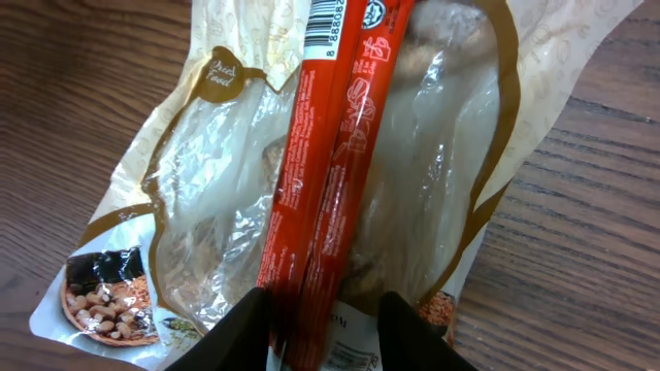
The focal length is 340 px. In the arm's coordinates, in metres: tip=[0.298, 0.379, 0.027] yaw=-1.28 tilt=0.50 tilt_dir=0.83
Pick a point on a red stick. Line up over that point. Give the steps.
Red stick: at (330, 176)
Where the gripper would land: (326, 306)
Offset right in the picture ≈ 0.003 m
Offset up in the picture ≈ 0.037 m
Picture right, in the arm's axes = (cos(yaw), sin(yaw)) = (cos(-1.28), sin(-1.28)) = (0.287, -0.958)
Picture up, in the arm's axes = (-sin(yaw), cos(yaw)) = (0.958, 0.287)
Move = offset right * picture right + offset up * picture up = 0.003 * (0.287, -0.958) + 0.037 * (0.958, 0.287) = (0.036, 0.008) m
New position = tip + move = (0.298, 0.379) + (0.036, 0.008) = (0.334, 0.387) m
Length of the move = sqrt(0.036^2 + 0.008^2) = 0.037 m
Lined up to begin with (within 0.02 m)? 0.037 >= 0.02, so no
